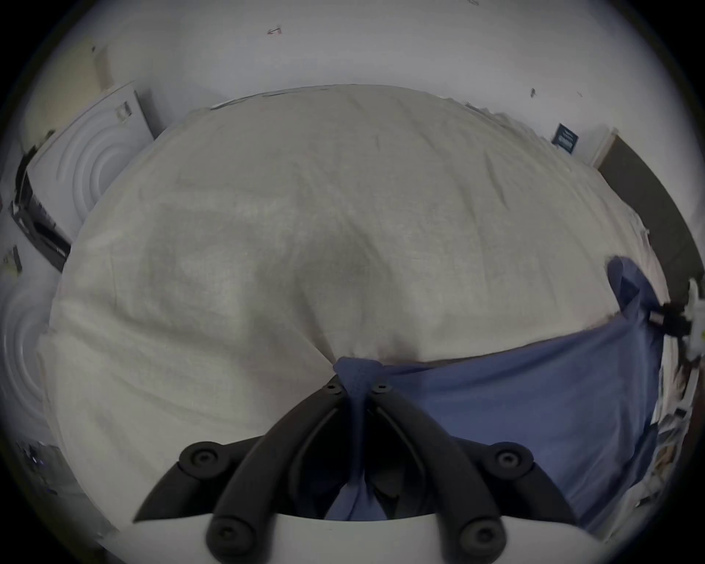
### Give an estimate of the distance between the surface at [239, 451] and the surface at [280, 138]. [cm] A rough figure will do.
34 centimetres

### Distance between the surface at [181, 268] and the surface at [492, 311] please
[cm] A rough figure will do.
25 centimetres

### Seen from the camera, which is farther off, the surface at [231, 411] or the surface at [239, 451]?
the surface at [231, 411]

